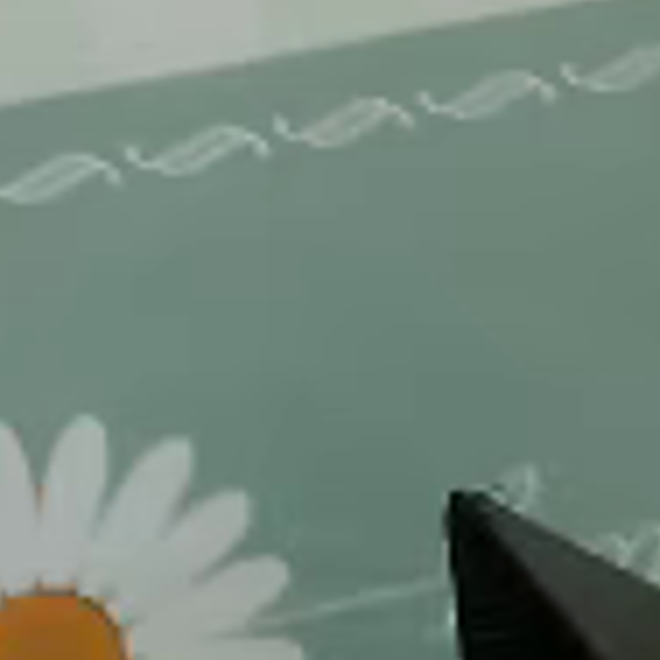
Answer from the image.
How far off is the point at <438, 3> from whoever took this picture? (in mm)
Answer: 392 mm
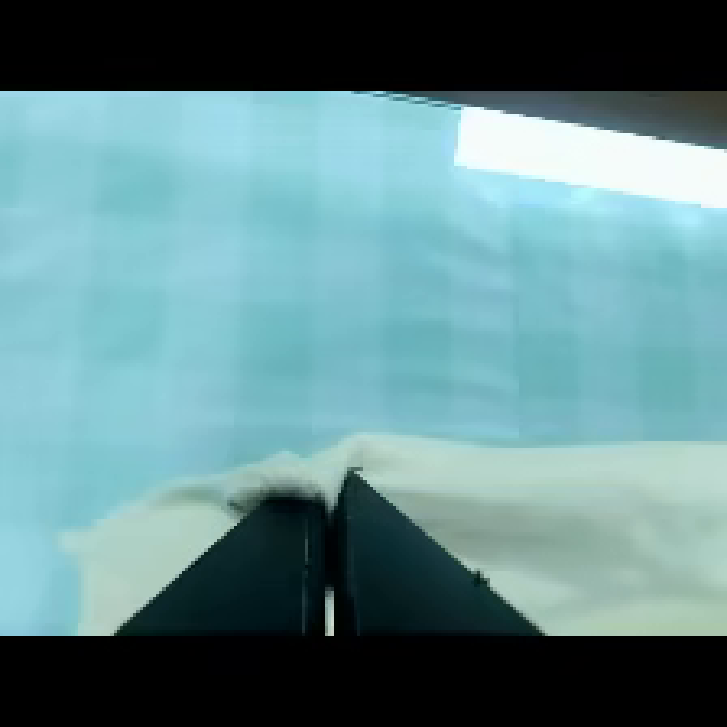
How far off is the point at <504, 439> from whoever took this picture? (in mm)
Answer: 422 mm
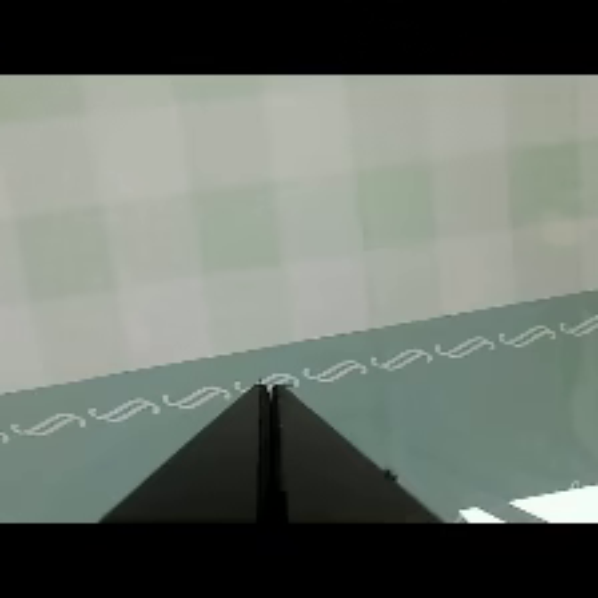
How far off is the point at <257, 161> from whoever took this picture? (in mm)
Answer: 297 mm
